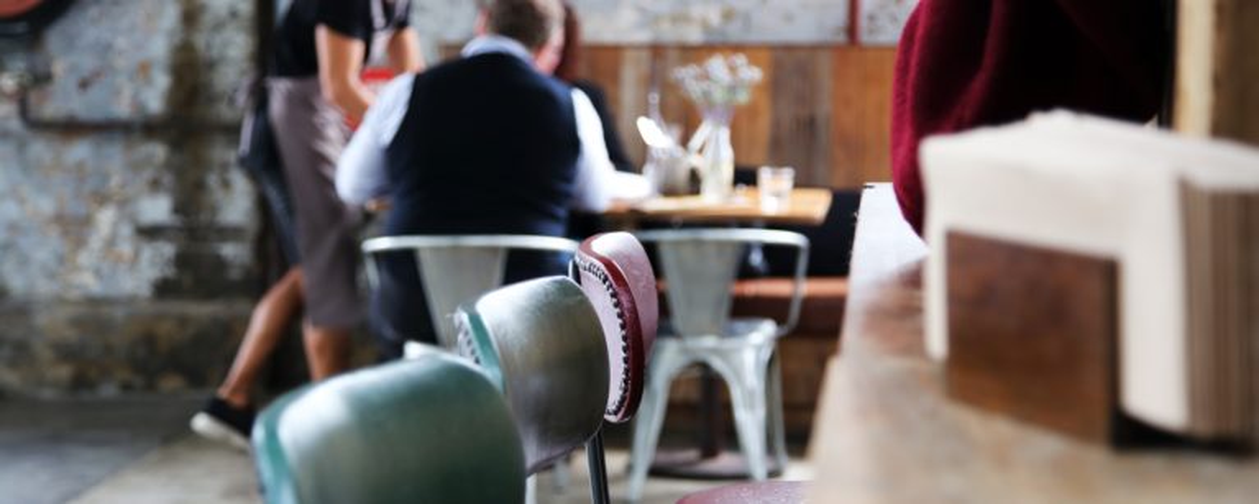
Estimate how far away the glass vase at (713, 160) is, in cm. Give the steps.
Opposite edges: (718, 121), (714, 203)
Physical size ≈ 22.2 cm
Size in pixels = sqrt((718 - 714)^2 + (203 - 121)^2) = 82 px
Focal length ≈ 1750 px
Depth = focal length * physical size / size in pixels = 1750 * 22.2 / 82 = 473.8 cm
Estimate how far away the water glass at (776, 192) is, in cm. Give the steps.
Opposite edges: (774, 166), (774, 214)
Physical size ≈ 13.0 cm
Size in pixels = 214 - 166 = 48 px
Depth = focal length * physical size / size in pixels = 1750 * 13.0 / 48 = 474.0 cm
